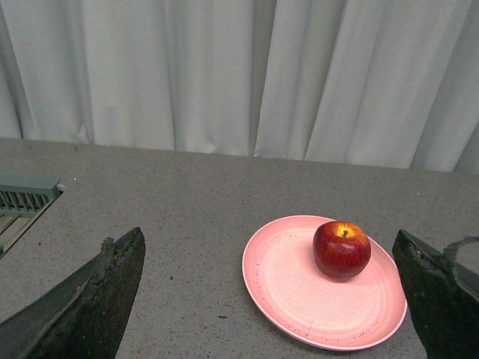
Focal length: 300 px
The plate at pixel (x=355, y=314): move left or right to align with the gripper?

left

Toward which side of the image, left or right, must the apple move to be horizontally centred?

left

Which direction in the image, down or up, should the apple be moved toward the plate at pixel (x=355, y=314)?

down

